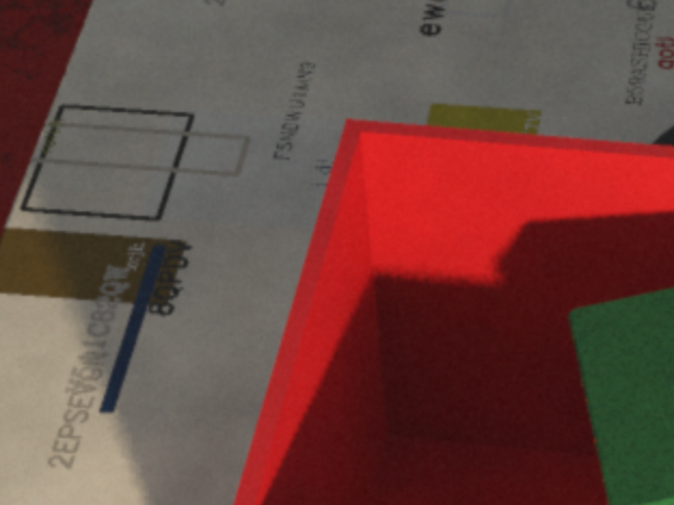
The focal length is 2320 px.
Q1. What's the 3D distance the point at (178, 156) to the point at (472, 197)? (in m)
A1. About 0.271 m.

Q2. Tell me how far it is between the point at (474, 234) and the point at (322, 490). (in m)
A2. About 0.113 m.

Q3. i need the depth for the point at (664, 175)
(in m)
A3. About 0.825 m.

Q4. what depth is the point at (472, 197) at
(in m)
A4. About 0.852 m.

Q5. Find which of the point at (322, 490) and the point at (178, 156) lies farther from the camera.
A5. The point at (178, 156).

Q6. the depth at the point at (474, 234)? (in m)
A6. About 0.865 m.

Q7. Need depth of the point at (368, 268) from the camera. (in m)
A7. About 0.879 m.

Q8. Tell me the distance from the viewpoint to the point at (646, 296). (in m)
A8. About 0.787 m.

